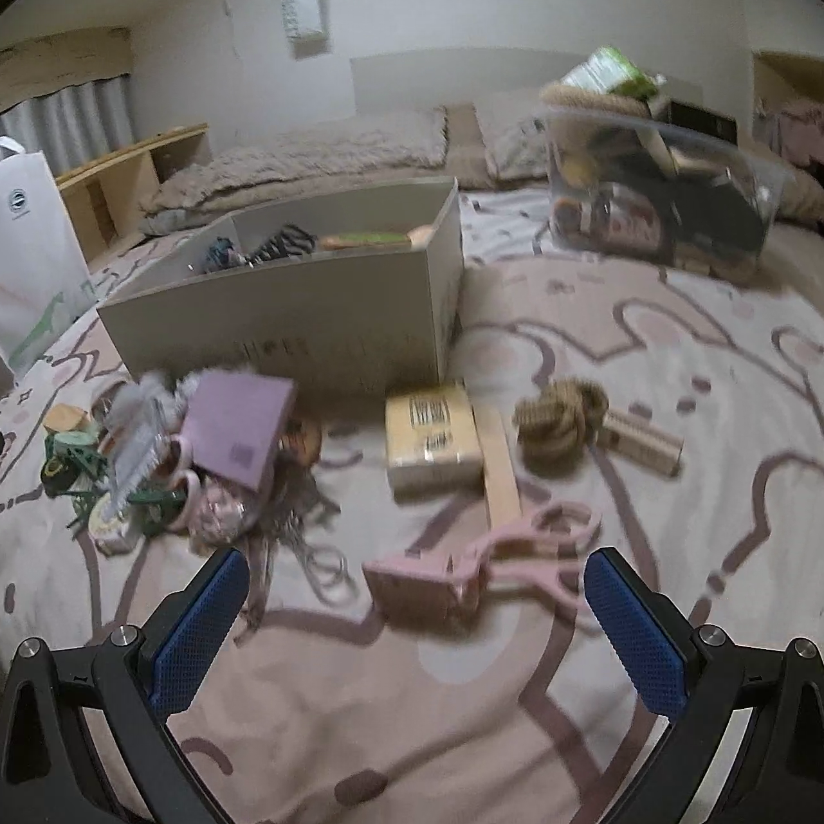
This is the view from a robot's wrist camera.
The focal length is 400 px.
Looking through the camera, the beige box is about 25.0 centimeters away.
Measured across, the yellow packet comes to 5.3 centimeters.
The photo places the bedspread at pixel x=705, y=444 at a depth of 22.7 centimeters.
Of the pink eyelash curler and the yellow packet, nearest the camera position is the pink eyelash curler.
From the bedspread to the pink eyelash curler at pixel x=480, y=560 it is 19.0 centimeters.
In camera coordinates, the purple card has a depth of 22.5 centimeters.
